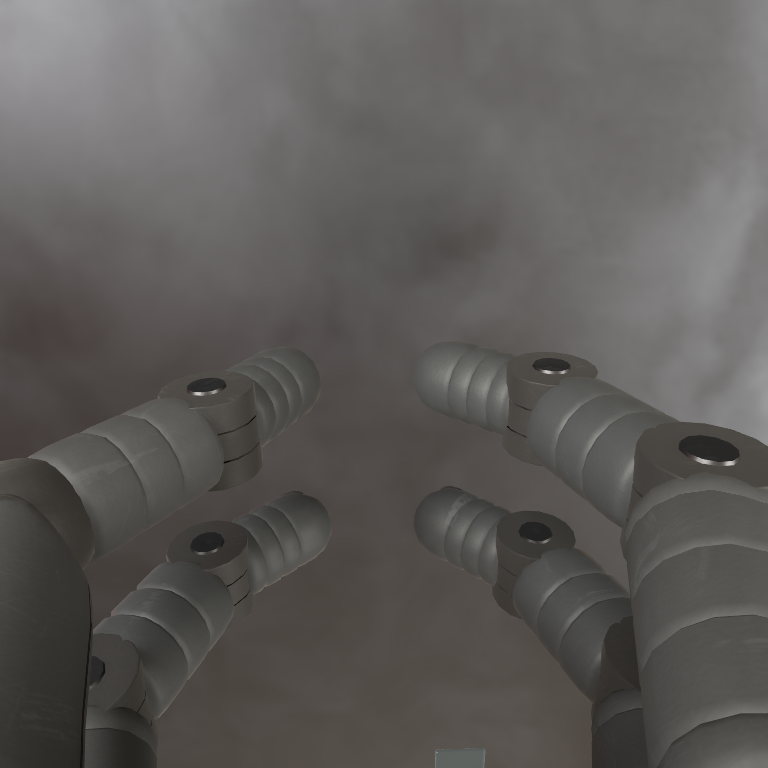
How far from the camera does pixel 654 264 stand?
211 mm

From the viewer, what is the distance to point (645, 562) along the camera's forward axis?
6.7 centimetres

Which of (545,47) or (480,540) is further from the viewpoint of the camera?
(545,47)

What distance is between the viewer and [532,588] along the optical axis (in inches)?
4.47

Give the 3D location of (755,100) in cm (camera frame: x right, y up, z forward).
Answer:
(11.8, 9.0, 19.0)

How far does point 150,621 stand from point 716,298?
20.9 cm

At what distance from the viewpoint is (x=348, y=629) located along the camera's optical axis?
27.7cm

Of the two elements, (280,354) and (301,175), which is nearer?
(280,354)

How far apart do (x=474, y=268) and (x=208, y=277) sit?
0.093m

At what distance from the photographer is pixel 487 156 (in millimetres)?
195

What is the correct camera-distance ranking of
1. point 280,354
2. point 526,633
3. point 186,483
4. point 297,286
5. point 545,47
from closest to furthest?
point 186,483
point 280,354
point 545,47
point 297,286
point 526,633

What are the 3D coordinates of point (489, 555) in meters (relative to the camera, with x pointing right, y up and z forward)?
(0.022, -0.035, 0.124)

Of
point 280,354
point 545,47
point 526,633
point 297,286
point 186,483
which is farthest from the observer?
point 526,633

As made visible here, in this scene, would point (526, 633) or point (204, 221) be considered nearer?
point (204, 221)

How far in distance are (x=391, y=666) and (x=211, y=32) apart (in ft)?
0.882

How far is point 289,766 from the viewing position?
31.6 centimetres

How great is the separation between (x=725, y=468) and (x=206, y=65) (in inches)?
7.09

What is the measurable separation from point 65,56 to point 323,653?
0.257 m

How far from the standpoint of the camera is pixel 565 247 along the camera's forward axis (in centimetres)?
20.8

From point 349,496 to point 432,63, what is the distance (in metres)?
0.160

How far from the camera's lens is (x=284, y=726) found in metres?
0.303

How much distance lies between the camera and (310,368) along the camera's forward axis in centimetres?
12.2

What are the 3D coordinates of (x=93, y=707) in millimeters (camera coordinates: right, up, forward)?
(-42, -47, 88)
